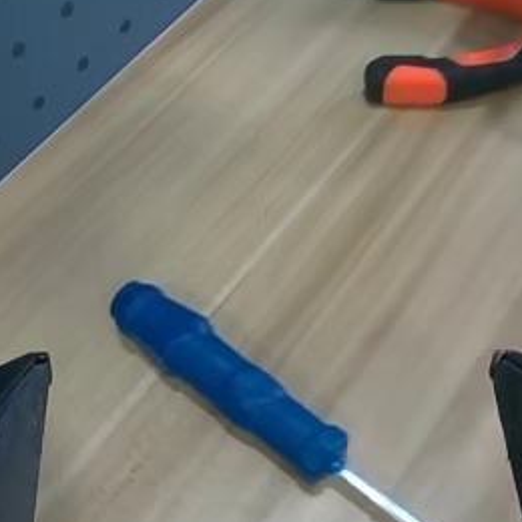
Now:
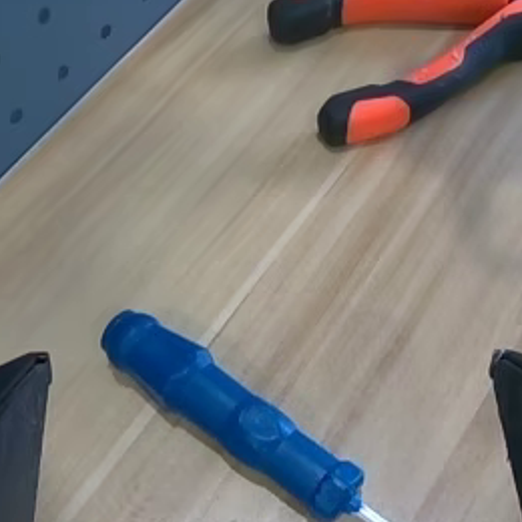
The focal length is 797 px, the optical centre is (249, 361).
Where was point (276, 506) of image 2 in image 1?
[266, 468]
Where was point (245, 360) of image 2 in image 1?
[245, 332]
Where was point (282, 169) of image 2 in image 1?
[287, 158]
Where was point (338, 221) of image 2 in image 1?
[337, 207]
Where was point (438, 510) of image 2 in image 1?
[421, 474]
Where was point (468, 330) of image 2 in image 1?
[456, 309]
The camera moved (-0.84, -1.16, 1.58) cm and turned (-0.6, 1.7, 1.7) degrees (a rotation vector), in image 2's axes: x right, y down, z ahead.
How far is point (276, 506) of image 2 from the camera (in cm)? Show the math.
In image 1: (266, 468)
Lens distortion: small
With the camera's turn undone = (266, 468) rotated by (0.6, -1.7, -1.7) degrees = (245, 459)
Parallax in y = 459 − 506 = -47 px
Pixels from centre = 459 − 361 = 98 px
Depth = (focal length × move down − pixels from centre × move ahead) / parallax = (797 × (-1.16) − 98 × 1.58) / (-47) = (-924.52 − 154.84) / (-47) = -1079.36 / (-47) = 23.0 cm
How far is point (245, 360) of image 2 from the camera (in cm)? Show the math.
In image 1: (245, 332)
Lens distortion: small
With the camera's turn undone = (245, 332) rotated by (0.6, -1.7, -1.7) degrees = (220, 324)
Parallax in y = 324 − 360 = -36 px
Pixels from centre = 324 − 361 = -37 px
Depth = (focal length × move down − pixels from centre × move ahead) / parallax = (797 × (-1.16) − (-37) × 1.58) / (-36) = (-924.52 − (-58.46)) / (-36) = -866.06 / (-36) = 24.1 cm
